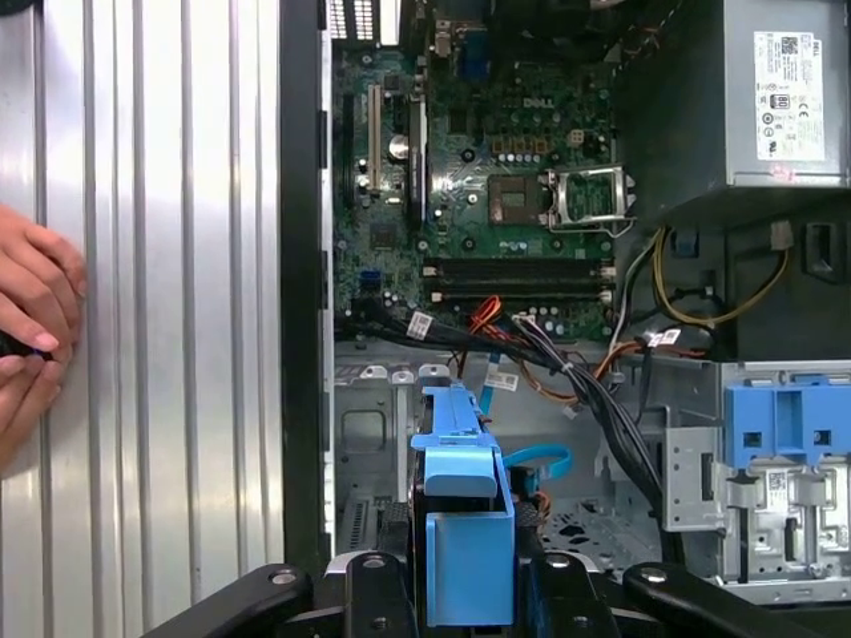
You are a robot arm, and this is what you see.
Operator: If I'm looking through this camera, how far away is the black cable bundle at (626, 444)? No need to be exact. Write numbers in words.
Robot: thirty-five centimetres
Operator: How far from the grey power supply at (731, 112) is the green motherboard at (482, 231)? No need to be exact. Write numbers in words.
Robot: nineteen centimetres
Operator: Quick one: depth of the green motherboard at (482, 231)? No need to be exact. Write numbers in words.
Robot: forty-four centimetres
